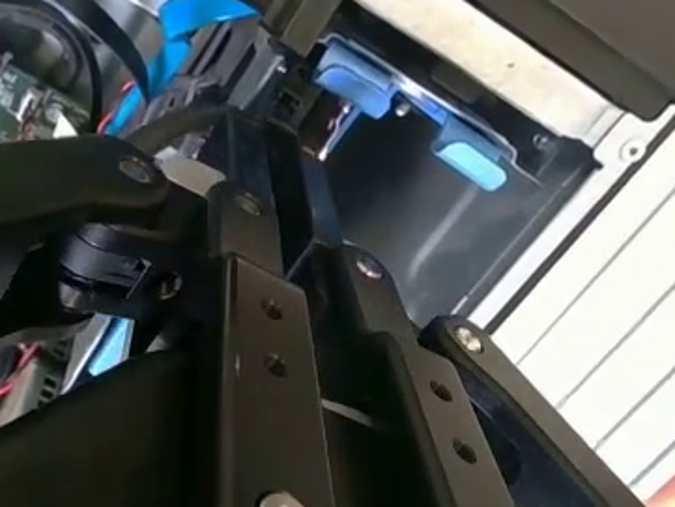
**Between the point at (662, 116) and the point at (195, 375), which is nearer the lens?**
the point at (195, 375)

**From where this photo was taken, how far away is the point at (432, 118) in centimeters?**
about 17.5 cm

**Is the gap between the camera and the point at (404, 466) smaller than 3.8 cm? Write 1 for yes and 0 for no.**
0

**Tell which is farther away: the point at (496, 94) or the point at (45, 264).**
the point at (496, 94)

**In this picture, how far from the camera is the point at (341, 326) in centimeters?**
about 11.5 cm

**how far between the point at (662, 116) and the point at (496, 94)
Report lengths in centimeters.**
about 3.2 cm

